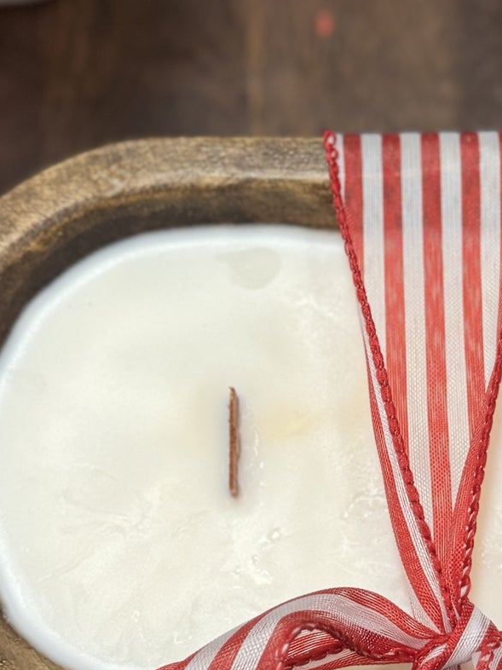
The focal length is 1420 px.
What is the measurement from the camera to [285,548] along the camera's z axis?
386 mm

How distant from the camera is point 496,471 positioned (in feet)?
1.27

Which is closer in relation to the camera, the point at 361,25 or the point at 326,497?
the point at 326,497

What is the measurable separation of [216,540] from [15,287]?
0.29 feet

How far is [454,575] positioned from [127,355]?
11 centimetres

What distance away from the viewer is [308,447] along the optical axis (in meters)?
0.40

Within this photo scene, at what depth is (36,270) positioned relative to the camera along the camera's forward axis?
0.40m

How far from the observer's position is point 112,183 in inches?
15.8

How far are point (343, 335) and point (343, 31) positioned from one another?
0.16 m

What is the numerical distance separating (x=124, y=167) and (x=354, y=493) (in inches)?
4.4

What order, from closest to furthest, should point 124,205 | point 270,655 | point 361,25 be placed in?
point 270,655
point 124,205
point 361,25

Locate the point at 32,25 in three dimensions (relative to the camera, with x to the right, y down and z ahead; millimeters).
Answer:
(-79, -112, 532)

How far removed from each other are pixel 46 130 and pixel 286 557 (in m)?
0.20

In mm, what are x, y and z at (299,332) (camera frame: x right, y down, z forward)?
(14, -1, 409)

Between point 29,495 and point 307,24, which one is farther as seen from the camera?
point 307,24

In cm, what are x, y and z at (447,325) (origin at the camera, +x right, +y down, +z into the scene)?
(5, 0, 39)

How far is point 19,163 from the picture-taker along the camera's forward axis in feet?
1.69

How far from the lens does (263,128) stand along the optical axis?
20.1 inches

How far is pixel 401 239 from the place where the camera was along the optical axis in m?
0.40

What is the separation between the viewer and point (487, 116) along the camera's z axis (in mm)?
509

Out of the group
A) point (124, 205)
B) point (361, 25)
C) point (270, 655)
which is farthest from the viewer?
point (361, 25)

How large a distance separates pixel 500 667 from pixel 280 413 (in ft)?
0.31
